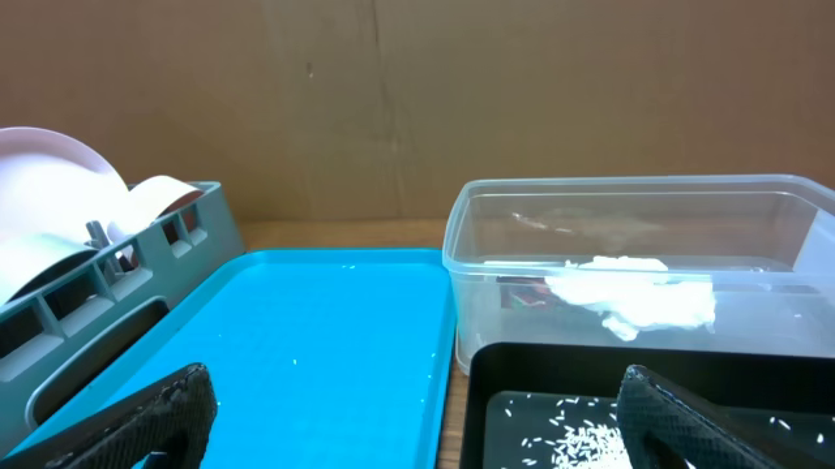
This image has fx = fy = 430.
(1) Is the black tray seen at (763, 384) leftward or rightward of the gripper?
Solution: Right
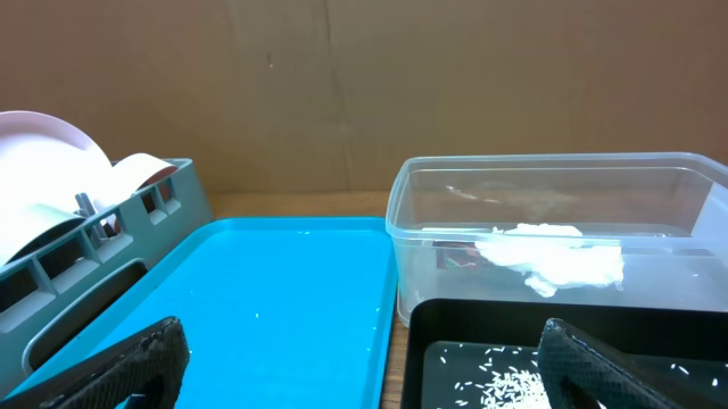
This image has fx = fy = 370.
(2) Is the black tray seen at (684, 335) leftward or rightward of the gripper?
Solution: Right
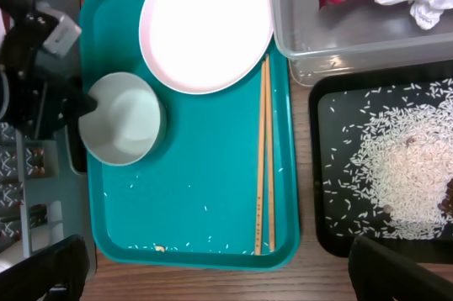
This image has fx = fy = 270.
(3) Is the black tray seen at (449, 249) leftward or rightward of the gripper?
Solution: Right
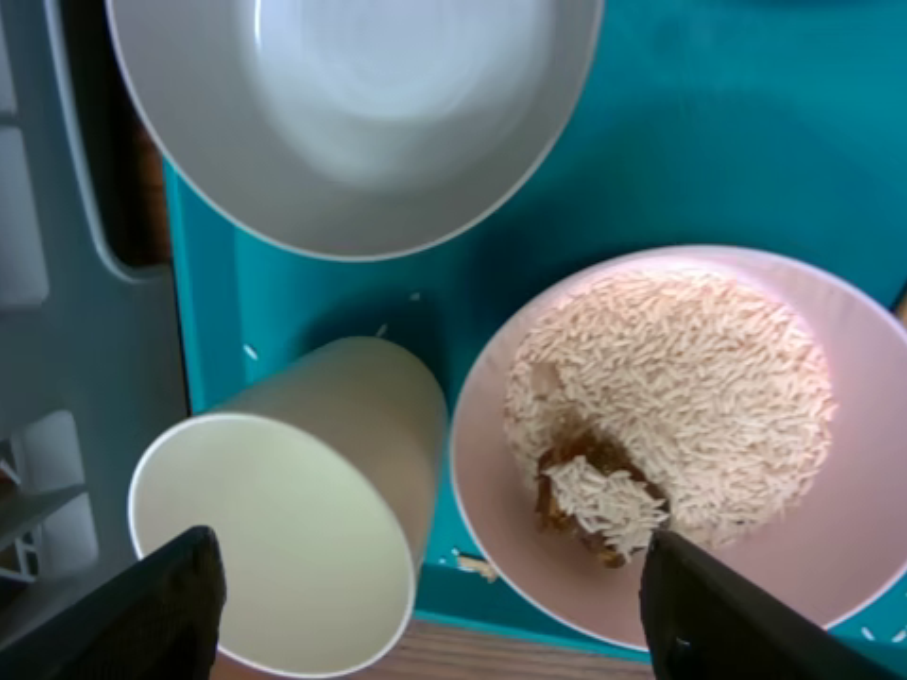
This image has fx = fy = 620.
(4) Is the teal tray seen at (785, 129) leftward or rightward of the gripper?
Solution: Right
